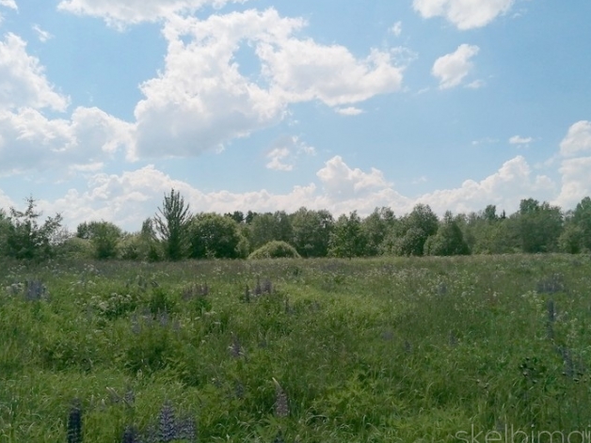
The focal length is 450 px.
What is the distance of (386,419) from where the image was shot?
4.31 m

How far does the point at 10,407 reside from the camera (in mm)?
4126

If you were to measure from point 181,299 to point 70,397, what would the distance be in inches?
151

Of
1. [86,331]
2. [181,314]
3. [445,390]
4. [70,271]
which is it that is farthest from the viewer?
[70,271]

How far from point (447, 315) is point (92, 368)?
532 centimetres

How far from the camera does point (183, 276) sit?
1216cm

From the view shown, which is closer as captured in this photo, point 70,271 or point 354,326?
point 354,326

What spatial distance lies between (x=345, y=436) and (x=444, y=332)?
10.0 feet

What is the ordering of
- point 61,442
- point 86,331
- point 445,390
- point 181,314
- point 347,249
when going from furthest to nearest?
point 347,249 → point 181,314 → point 86,331 → point 445,390 → point 61,442

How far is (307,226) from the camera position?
7005 centimetres

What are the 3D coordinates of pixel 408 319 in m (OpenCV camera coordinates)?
(1.86, 1.61, 7.40)

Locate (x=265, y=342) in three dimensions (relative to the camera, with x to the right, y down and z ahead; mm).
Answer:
(-399, 1640, 6067)

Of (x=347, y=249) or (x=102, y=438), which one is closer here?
(x=102, y=438)

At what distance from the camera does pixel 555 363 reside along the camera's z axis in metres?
5.21

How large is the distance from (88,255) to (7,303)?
28083 millimetres

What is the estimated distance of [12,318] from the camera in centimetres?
643

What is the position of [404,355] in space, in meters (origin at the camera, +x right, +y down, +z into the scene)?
(1.36, 1.69, 5.63)

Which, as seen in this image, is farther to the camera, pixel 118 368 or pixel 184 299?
pixel 184 299

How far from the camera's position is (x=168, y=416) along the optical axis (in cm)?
344

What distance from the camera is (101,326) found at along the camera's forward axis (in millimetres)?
6936

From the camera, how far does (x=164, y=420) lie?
3.44m

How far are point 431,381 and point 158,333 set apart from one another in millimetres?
3519

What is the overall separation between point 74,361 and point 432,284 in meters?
8.32
